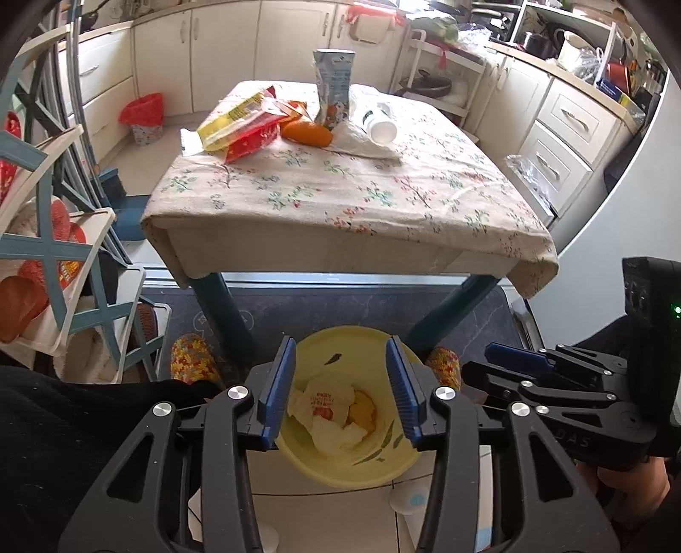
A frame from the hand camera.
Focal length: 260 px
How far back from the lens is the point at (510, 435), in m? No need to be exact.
approx. 0.05 metres
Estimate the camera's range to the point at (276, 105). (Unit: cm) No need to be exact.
approx. 26 centimetres
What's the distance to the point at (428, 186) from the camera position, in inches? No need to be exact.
approx. 11 inches
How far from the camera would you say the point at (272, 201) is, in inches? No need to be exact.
approx. 8 inches
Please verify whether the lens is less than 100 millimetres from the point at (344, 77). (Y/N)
N
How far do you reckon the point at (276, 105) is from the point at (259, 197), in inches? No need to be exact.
approx. 6 inches
